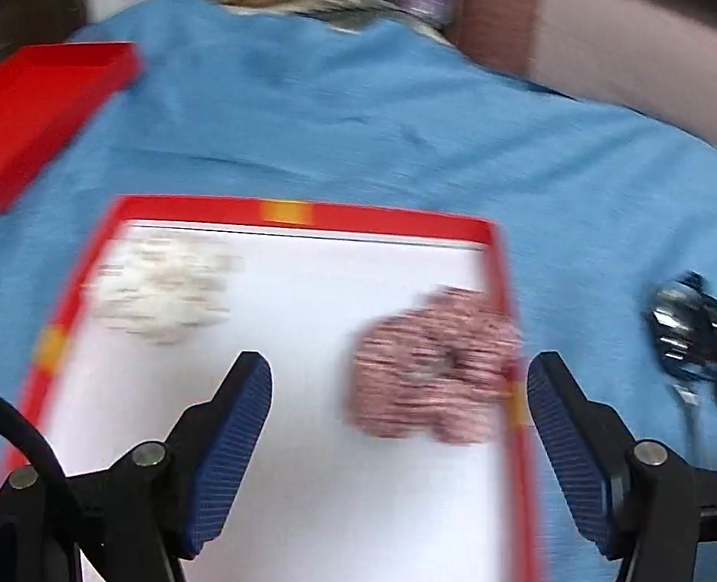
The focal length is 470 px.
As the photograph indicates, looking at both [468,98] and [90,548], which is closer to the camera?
[90,548]

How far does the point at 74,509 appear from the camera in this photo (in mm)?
64

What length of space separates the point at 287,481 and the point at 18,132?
17.78 inches

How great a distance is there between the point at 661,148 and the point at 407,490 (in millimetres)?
437

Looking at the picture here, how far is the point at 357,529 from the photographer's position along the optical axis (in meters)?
0.203

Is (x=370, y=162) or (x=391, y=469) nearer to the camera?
(x=391, y=469)

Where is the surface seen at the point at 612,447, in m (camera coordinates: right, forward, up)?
(0.045, 0.073, -0.030)

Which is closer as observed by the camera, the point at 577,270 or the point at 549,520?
the point at 549,520

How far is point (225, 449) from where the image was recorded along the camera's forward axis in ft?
0.275

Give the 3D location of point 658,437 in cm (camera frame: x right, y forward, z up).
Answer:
(17.7, 23.0, -9.5)

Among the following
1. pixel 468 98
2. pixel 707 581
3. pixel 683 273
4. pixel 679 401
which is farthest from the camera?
pixel 468 98

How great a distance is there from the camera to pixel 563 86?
481 millimetres

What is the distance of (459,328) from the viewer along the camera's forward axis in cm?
23.5

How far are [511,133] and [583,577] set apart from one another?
0.368m

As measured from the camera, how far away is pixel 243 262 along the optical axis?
0.293 m

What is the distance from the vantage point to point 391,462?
8.77 inches

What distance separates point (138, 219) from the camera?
0.303 metres

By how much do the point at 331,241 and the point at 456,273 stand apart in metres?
0.084

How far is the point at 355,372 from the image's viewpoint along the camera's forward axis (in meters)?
0.251

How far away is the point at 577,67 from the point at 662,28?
0.124 m

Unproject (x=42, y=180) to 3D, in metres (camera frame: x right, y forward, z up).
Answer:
(-0.286, 0.341, 0.088)

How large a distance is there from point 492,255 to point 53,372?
10.99 inches

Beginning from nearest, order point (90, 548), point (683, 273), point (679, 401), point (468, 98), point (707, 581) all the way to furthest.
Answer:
point (90, 548), point (707, 581), point (679, 401), point (683, 273), point (468, 98)
